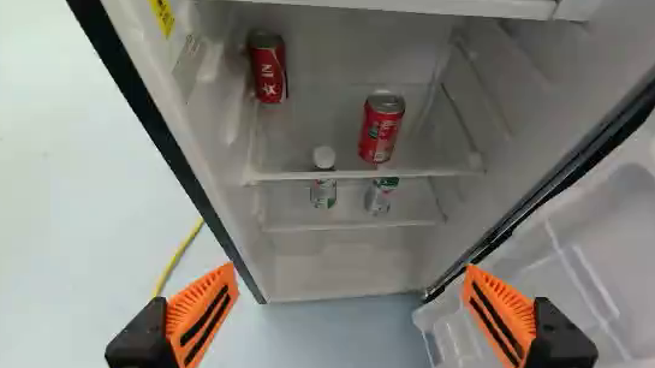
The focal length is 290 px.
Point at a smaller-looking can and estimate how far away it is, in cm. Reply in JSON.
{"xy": [377, 201], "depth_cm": 57.9}
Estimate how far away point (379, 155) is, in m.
0.451
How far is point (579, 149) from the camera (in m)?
0.325
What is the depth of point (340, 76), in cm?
59.7
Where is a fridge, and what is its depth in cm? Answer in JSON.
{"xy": [546, 41], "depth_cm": 34.3}
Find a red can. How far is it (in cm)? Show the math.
Location: (385, 107)
Edges: (376, 162), (386, 93)
Size in pixels = sqrt((386 - 376)^2 + (162 - 93)^2) = 70 px
Real size ≈ 10.3 cm
Distance = focal length * real size / size in pixels = 290 * 10.3 / 70 = 42.7 cm
